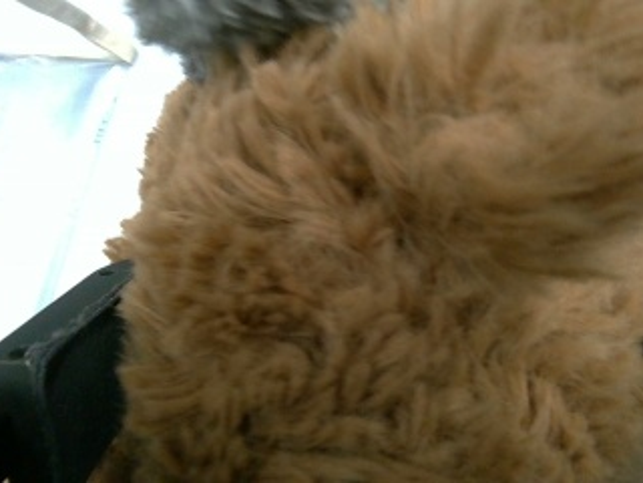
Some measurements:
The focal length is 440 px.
[request] is the camera less than 100 mm away from the spot at (63,135)
1. No
2. Yes
[reply] 1.
[request] Depth of the spot at (71,210) from the viewer?
1. 457 mm
2. 1961 mm
3. 947 mm
4. 221 mm
[reply] 4.
[request] How far back from the lens is the spot at (121,419)?
1. 210 mm
2. 372 mm
3. 67 mm
4. 118 mm
[reply] 3.
[request] How far off is the spot at (103,95) from whoever took this picture?
1. 235 mm
2. 397 mm
[reply] 1.
[request] Depth ordering question: the spot at (97,357) in front of the spot at (43,190) relative to the camera?
1. No
2. Yes
[reply] 2.
[request] Length of the straight line joining the spot at (97,357) and the spot at (103,95)?
1. 214 mm
2. 111 mm
[reply] 1.
[request] How distant is the spot at (121,419) from the spot at (63,135)?
1. 410 mm
2. 214 mm
3. 112 mm
4. 786 mm
[reply] 2.
